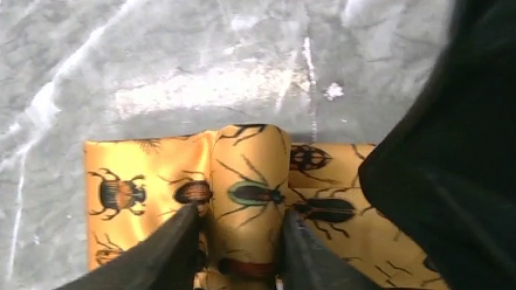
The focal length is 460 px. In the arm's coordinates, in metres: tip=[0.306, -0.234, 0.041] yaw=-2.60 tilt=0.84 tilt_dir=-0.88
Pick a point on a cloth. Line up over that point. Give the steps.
Cloth: pixel (242, 172)
Where the gripper would land: (240, 218)
Gap right in the image: about 0.005 m
Gap up in the image: about 0.016 m
Image right, in the arm's axes = (cos(yaw), sin(yaw)) = (cos(-2.60), sin(-2.60)) = (-0.857, -0.516)
Image up, in the arm's axes = (-sin(yaw), cos(yaw)) = (0.516, -0.857)
Move = gap right * image right + gap up * image up = 0.005 * (-0.857, -0.516) + 0.016 * (0.516, -0.857) = (0.004, -0.016) m
Goal = tip + move = (0.306, -0.234) + (0.004, -0.016) = (0.310, -0.250) m
Length of the move = sqrt(0.004^2 + (-0.016)^2) = 0.016 m
Already lined up (within 0.02 m)? 0.016 < 0.02, so yes
